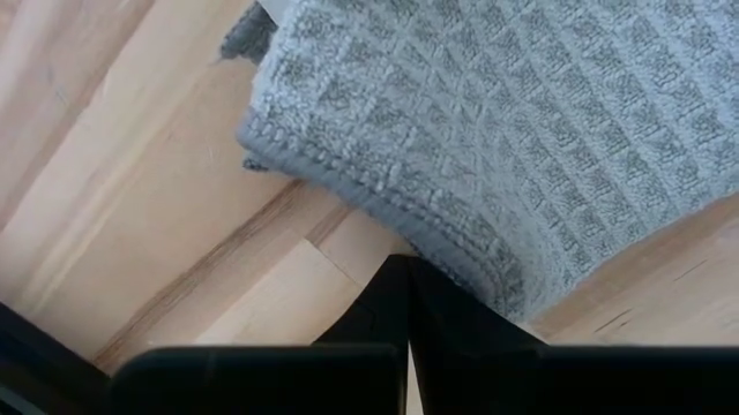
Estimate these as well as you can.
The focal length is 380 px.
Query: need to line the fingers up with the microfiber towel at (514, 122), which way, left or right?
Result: right
